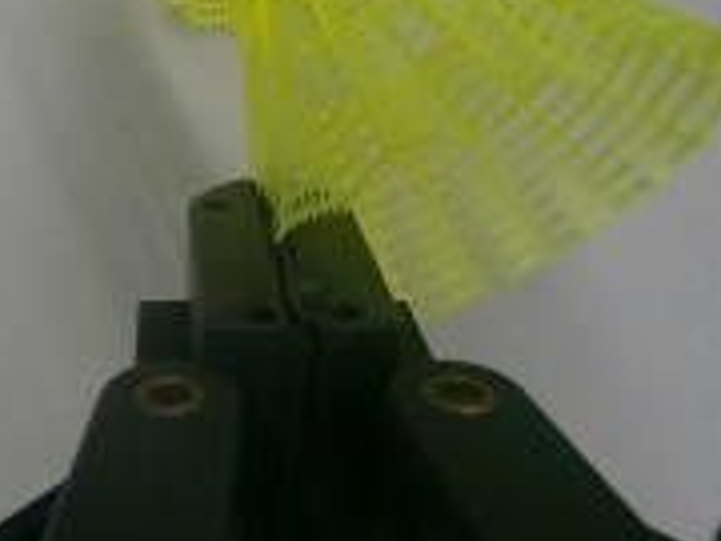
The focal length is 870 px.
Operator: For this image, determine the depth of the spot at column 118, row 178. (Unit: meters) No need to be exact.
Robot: About 0.17 m.
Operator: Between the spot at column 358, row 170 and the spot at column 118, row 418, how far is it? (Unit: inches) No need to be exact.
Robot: About 2 in.
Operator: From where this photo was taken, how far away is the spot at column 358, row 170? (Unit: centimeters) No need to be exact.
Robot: About 10 cm.
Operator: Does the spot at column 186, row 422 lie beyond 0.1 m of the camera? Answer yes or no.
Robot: No.
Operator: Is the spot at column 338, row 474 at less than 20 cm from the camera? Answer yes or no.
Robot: Yes.
